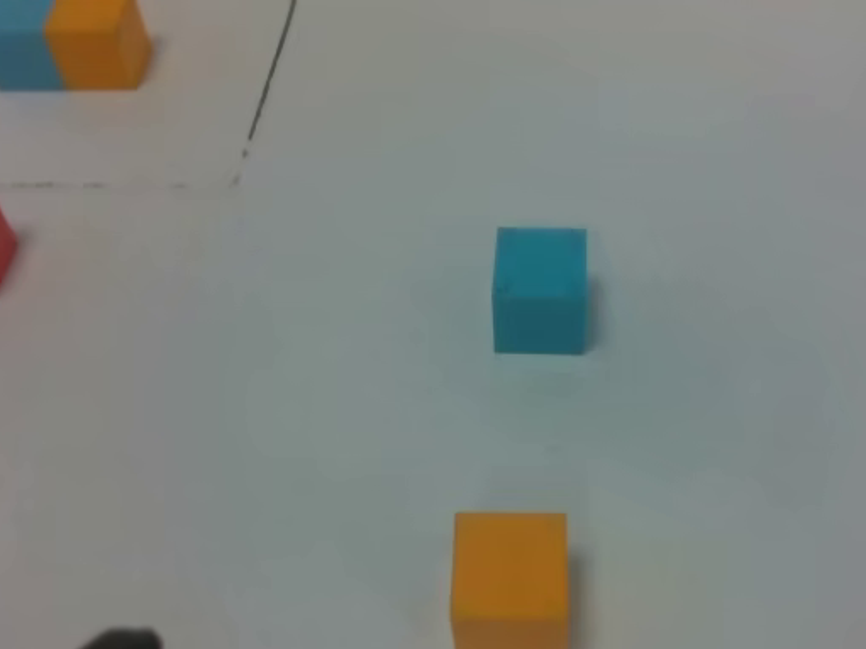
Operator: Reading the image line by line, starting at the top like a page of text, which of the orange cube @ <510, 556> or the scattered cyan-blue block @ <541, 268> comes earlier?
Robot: the scattered cyan-blue block
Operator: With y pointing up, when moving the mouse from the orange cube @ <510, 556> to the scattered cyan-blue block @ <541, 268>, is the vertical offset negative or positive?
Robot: positive
